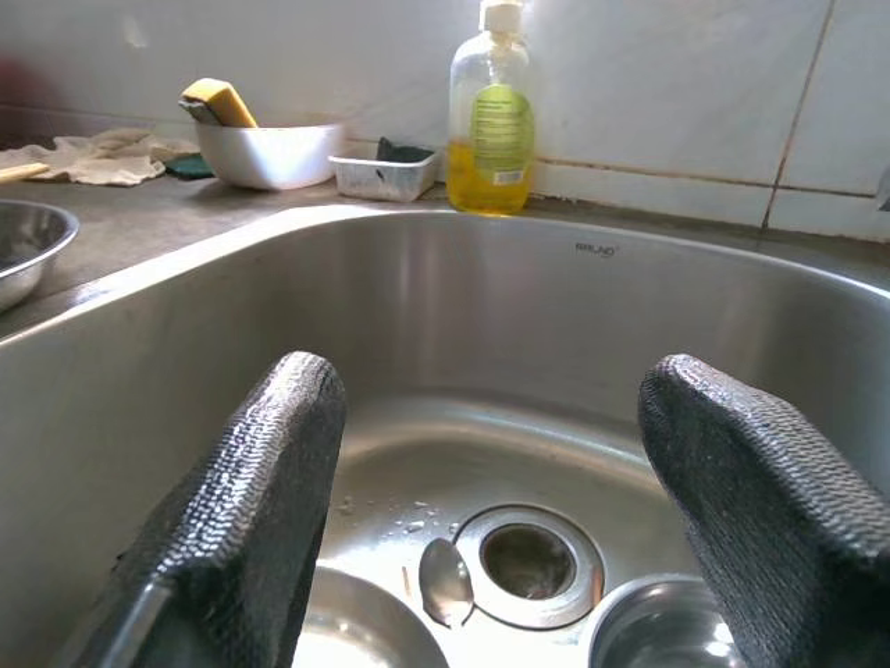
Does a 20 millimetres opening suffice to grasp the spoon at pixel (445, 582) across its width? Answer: No.
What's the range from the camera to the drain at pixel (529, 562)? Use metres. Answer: The drain at pixel (529, 562) sits 0.405 metres from the camera.
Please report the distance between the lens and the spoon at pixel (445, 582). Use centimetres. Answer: The spoon at pixel (445, 582) is at a depth of 38.1 centimetres.
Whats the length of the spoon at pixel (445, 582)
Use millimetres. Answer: The longest visible dimension of the spoon at pixel (445, 582) is 63 millimetres.
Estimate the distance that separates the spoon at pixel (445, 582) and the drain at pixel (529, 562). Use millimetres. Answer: A straight line from the spoon at pixel (445, 582) to the drain at pixel (529, 562) would be 65 millimetres long.
